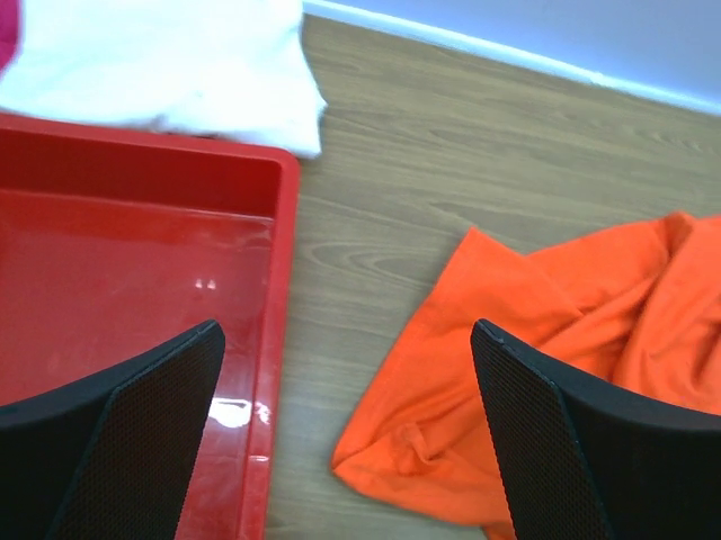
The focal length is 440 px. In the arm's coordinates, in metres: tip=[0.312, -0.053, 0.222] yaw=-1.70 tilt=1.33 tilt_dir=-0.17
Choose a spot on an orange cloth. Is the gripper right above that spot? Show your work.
Orange cloth: at (620, 303)
Going straight down, the gripper lands at: (308, 418)
Gap right in the image ≈ 0.269 m
Gap up in the image ≈ 0.101 m
Image right, in the arm's axes = (cos(yaw), sin(yaw)) = (cos(-1.70), sin(-1.70)) = (-0.129, -0.992)
Image up, in the arm's axes = (-sin(yaw), cos(yaw)) = (0.992, -0.129)
Move = gap right × image right + gap up × image up = 0.269 × (-0.129, -0.992) + 0.101 × (0.992, -0.129) = (0.065, -0.280) m
New position = tip + move = (0.312, -0.053) + (0.065, -0.280) = (0.377, -0.333) m
Length of the move = √(0.065² + (-0.280)²) = 0.287 m
Lined up (within 0.02 m)? 0.287 ≥ 0.02, so no
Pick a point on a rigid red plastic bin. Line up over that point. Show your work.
Rigid red plastic bin: at (139, 236)
Going straight down, the gripper lands at: (308, 418)
Gap right in the image ≈ -0.149 m
Gap up in the image ≈ 0.141 m
Image right, in the arm's axes = (cos(yaw), sin(yaw)) = (cos(-1.70), sin(-1.70)) = (-0.129, -0.992)
Image up, in the arm's axes = (-sin(yaw), cos(yaw)) = (0.992, -0.129)
Move = gap right × image right + gap up × image up = -0.149 × (-0.129, -0.992) + 0.141 × (0.992, -0.129) = (0.159, 0.130) m
New position = tip + move = (0.312, -0.053) + (0.159, 0.130) = (0.471, 0.077) m
Length of the move = √(0.159² + 0.130²) = 0.205 m
Lined up before moving (within 0.02 m)? 0.205 ≥ 0.02, so no
